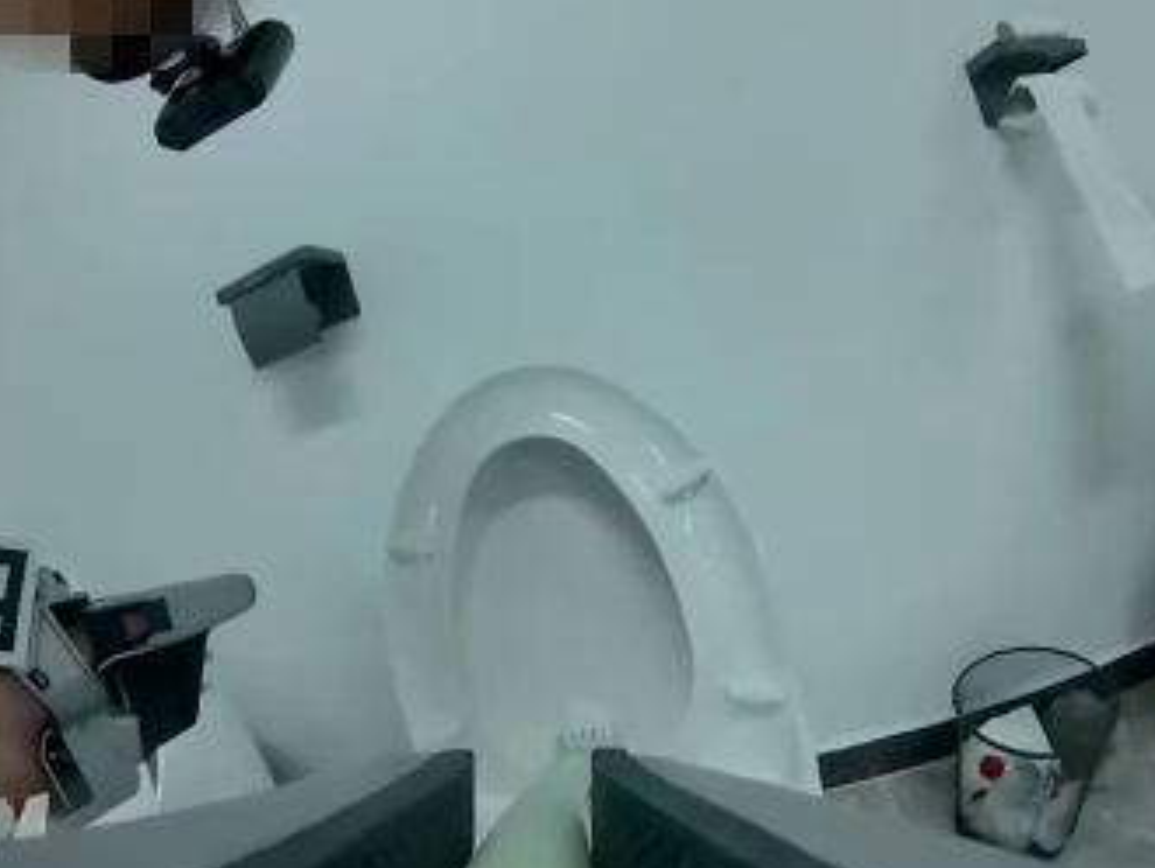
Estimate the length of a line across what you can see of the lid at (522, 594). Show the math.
Actual size ≈ 33.8 cm
Opposite edges: (387, 609), (759, 570)
Apparent size = √((759 - 387)² + (609 - 570)²) = 374 px
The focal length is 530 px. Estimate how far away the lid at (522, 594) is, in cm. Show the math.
Distance from the camera = focal length · actual size / apparent size = 530 · 33.8 / 374 = 47.9 cm
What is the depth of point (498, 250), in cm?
69.3
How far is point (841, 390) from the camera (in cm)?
65.6
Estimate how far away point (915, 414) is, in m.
0.642
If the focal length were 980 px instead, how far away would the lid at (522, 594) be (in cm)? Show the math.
Distance from the camera = focal length · actual size / apparent size = 980 · 33.8 / 374 = 88.6 cm
